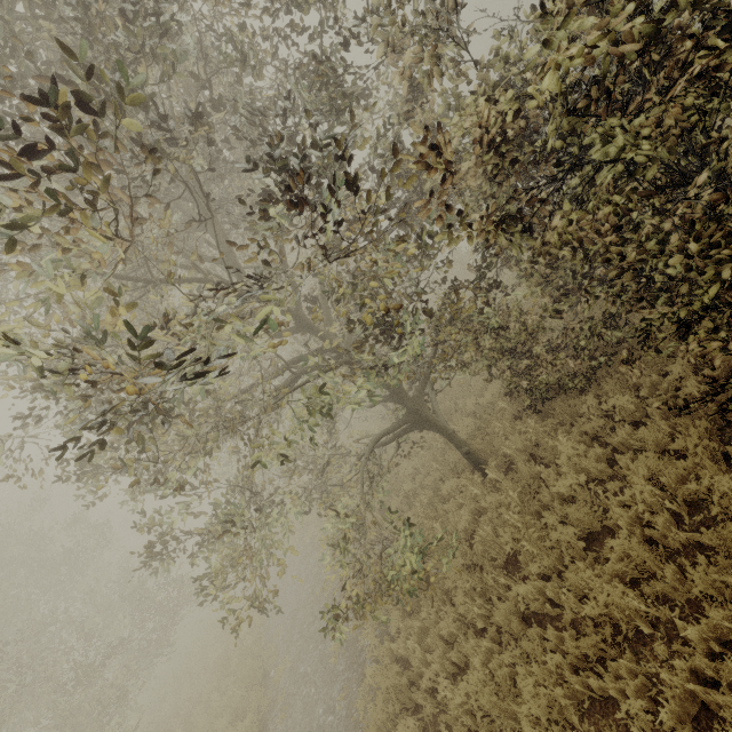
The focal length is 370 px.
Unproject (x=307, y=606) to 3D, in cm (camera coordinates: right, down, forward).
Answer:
(-184, 754, 1146)

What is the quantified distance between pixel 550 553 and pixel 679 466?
2.21 meters

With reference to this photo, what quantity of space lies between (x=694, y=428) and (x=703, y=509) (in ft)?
3.68

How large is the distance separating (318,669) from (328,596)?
79.5 inches

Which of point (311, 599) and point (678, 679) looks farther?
point (311, 599)

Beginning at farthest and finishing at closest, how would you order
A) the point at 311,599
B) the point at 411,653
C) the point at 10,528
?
the point at 10,528 → the point at 311,599 → the point at 411,653

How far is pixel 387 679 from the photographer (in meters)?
6.02

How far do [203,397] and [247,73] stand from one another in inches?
325

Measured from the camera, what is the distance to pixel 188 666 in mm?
15781

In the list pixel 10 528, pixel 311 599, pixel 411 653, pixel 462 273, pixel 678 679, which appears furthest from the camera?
pixel 462 273

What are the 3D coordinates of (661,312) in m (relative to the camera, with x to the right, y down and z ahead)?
(3.21, -0.58, 3.97)

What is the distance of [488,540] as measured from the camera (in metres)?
6.39

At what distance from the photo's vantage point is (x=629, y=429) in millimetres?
5906

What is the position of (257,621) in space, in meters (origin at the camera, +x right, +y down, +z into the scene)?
(-3.94, 9.32, 13.34)

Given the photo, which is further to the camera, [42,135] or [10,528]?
[10,528]

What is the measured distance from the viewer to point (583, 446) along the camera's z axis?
619 cm

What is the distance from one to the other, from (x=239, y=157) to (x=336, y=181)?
7.53 metres

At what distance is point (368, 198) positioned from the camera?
2709mm

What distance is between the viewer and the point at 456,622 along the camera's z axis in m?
6.18

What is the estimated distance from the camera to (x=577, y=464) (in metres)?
6.20

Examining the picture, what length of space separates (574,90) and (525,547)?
570cm

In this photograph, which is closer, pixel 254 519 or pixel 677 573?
pixel 677 573

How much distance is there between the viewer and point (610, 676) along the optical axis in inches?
167
